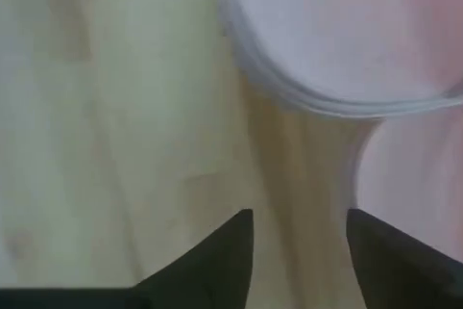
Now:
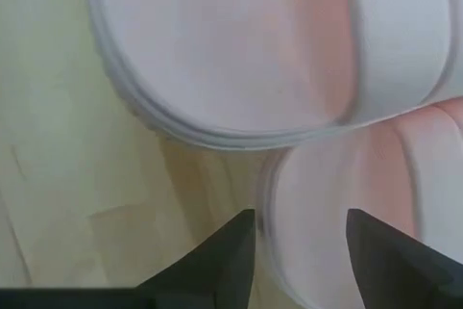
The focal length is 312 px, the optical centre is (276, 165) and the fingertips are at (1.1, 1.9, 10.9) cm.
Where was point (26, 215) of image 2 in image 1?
[124, 173]
